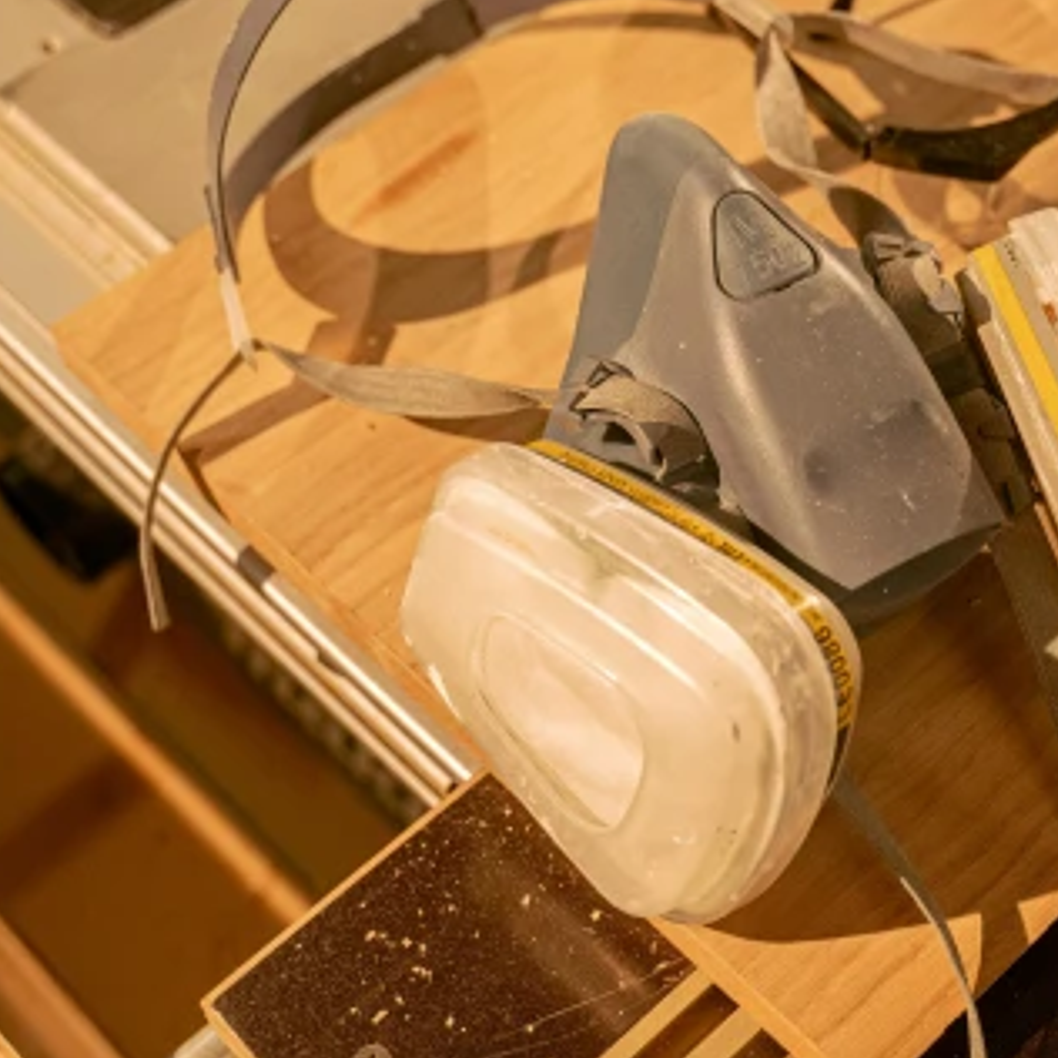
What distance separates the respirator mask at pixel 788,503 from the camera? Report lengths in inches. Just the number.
23.2
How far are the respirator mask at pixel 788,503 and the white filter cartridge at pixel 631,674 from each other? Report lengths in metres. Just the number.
0.058
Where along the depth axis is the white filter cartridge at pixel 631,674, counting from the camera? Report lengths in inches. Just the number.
21.7
